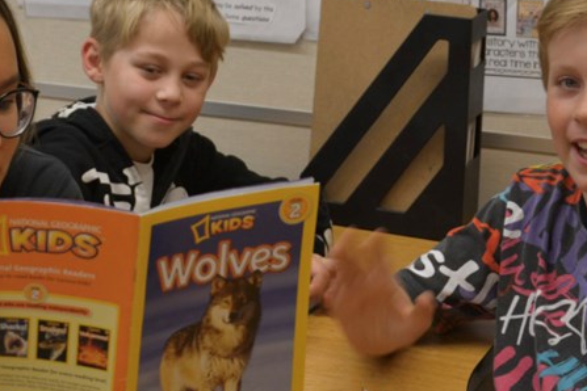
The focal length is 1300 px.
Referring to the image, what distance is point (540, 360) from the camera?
1.54 metres

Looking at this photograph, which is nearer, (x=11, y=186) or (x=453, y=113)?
(x=11, y=186)

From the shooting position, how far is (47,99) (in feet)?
8.33

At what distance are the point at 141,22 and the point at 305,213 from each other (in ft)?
3.21

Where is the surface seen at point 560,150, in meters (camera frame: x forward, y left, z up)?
(1.54, -0.31, 0.05)

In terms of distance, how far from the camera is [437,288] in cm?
165

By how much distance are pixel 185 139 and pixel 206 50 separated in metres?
0.17

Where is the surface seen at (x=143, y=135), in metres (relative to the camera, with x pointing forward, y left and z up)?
(2.03, 0.23, 0.09)

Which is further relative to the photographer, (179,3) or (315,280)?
(179,3)

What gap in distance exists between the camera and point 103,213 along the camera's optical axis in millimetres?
1052

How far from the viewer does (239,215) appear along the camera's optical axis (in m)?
1.10

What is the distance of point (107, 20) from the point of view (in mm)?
2069

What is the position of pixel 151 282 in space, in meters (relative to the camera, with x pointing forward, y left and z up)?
(1.08, 0.12, -0.07)

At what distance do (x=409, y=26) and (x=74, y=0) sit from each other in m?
0.71

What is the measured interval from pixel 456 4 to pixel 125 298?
3.76ft

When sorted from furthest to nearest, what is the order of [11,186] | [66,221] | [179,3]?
[179,3]
[11,186]
[66,221]

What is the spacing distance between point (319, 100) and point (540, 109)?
38cm

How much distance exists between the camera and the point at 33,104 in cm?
133

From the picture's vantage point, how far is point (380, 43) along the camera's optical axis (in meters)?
2.13

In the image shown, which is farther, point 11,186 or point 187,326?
point 11,186

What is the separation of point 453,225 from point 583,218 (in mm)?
537

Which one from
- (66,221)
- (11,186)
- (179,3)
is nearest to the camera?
(66,221)

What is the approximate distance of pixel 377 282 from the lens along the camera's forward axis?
5.16 ft
